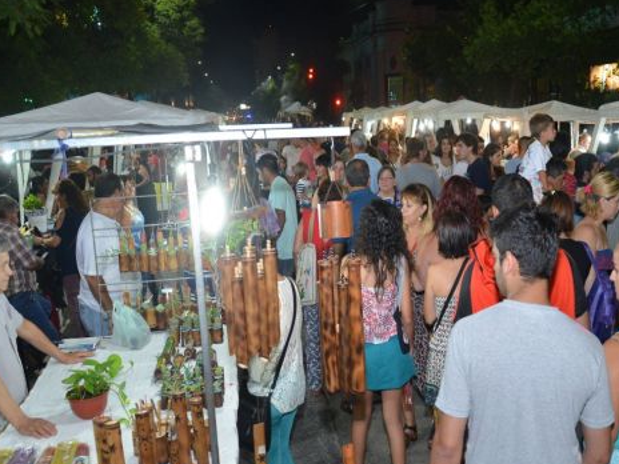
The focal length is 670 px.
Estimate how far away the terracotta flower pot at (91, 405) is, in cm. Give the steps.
Edge pixels: (70, 407), (108, 399)
Actual size ≈ 21.7 cm
Apparent size = sqrt((108 - 70)^2 + (407 - 399)^2) = 39 px
Distance from the camera = focal length * actual size / apparent size = 670 * 21.7 / 39 = 372.8 cm
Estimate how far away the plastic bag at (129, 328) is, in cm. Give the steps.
Edge pixels: (129, 305), (129, 349)
Actual size ≈ 32.5 cm
Apparent size = 349 - 305 = 44 px
Distance from the camera = focal length * actual size / apparent size = 670 * 32.5 / 44 = 494.9 cm
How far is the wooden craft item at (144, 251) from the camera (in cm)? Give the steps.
Edge pixels: (142, 231), (147, 273)
Actual size ≈ 34.1 cm
Apparent size = sqrt((147 - 142)^2 + (273 - 231)^2) = 42 px
Distance from the camera = focal length * actual size / apparent size = 670 * 34.1 / 42 = 544.0 cm
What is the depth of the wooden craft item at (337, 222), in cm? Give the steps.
Edge pixels: (334, 200), (334, 240)
Actual size ≈ 23.5 cm
Apparent size = 240 - 200 = 40 px
Distance from the camera = focal length * actual size / apparent size = 670 * 23.5 / 40 = 393.6 cm
